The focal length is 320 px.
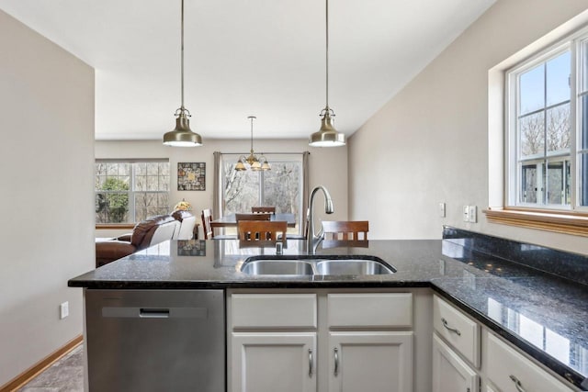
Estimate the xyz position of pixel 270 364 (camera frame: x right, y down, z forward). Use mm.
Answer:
(-98, 705, 1324)

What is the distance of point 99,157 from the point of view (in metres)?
6.70

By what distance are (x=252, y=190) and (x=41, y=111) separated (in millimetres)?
4731

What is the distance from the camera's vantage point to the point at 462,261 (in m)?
1.70

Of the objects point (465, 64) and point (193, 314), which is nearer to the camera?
point (193, 314)

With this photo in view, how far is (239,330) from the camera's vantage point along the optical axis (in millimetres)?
1325

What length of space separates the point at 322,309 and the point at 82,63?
2854 millimetres

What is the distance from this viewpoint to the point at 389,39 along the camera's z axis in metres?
2.34

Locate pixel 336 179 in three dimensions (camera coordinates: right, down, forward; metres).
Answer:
(0.91, -0.35, 6.76)

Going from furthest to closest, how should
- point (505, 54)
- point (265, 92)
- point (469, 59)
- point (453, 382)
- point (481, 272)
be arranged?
point (265, 92) → point (469, 59) → point (505, 54) → point (481, 272) → point (453, 382)

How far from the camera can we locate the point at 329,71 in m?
2.95

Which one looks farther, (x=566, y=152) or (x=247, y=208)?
(x=247, y=208)

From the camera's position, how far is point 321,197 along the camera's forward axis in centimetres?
680

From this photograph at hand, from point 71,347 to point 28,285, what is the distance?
0.70 metres

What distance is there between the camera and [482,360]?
102cm

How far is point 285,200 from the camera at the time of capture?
688 cm

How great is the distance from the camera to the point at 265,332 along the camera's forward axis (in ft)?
4.34

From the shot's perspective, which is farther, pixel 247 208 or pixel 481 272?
pixel 247 208

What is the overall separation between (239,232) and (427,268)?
1636mm

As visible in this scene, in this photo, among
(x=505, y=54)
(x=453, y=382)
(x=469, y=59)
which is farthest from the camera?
(x=469, y=59)

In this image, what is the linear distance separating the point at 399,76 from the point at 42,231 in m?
3.27

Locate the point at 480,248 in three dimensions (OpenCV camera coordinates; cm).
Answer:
(114, 32, 193)

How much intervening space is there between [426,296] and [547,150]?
3.30 ft
